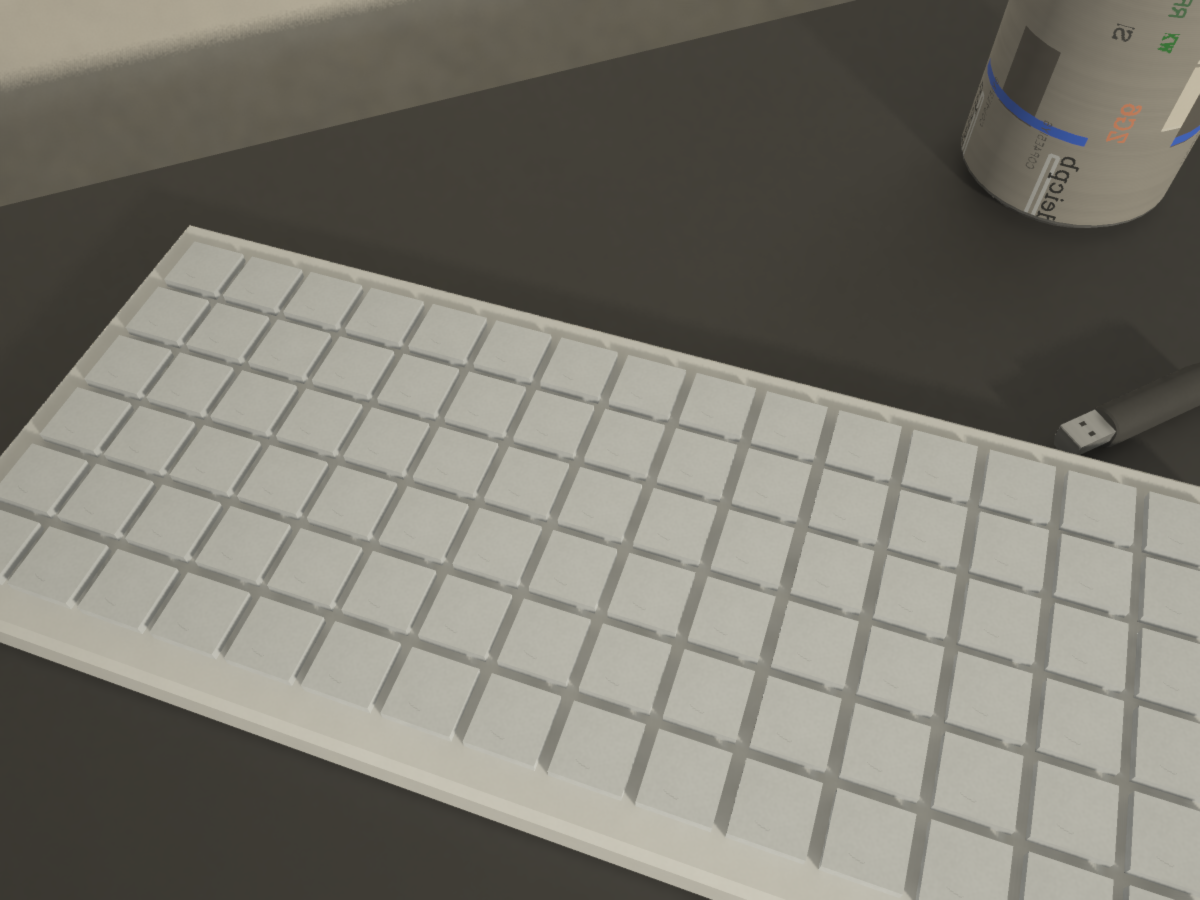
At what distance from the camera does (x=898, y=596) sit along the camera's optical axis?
0.234 meters

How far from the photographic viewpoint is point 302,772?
229 mm

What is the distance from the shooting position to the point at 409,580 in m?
0.237

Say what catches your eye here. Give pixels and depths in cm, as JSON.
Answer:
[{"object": "keyboard", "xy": [618, 590], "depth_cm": 23.5}]

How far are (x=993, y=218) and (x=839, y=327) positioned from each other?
0.235 ft

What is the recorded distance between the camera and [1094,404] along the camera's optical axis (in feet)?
0.938

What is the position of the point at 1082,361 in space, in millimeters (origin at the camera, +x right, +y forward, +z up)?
(138, 295, 25)

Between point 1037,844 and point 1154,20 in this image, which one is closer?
point 1037,844

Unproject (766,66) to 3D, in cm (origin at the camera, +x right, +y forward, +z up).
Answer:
(6.0, 37.4, 13.9)

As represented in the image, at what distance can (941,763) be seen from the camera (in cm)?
21.2

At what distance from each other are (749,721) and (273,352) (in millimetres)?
156

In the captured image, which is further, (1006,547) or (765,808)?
(1006,547)

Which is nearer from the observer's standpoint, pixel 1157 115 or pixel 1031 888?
pixel 1031 888

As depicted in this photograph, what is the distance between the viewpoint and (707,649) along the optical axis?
0.755ft

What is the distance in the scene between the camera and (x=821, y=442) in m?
0.262

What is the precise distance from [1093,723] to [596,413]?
0.441 feet

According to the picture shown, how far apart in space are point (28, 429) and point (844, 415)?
21.0 centimetres

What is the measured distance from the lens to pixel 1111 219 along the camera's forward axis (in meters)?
0.318
